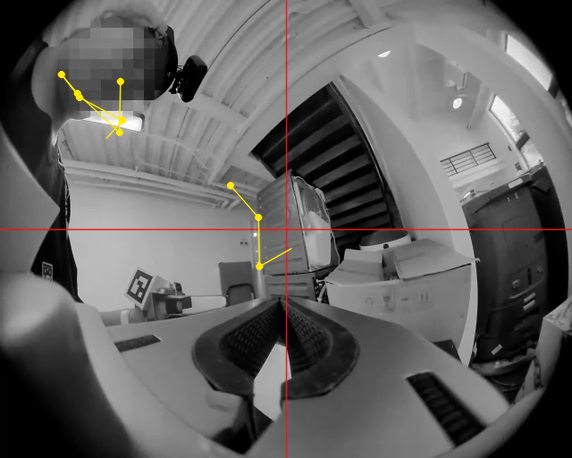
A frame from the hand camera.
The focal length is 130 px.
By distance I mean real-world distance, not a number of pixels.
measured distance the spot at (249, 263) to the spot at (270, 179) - 1.55 m
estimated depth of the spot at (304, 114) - 1.25 m
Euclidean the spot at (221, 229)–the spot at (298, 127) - 2.07 m
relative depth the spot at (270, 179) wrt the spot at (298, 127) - 0.75 m
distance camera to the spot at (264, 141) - 1.63 m
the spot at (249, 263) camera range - 2.42 m
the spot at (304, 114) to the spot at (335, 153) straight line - 0.58 m
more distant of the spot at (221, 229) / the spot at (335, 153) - the spot at (221, 229)
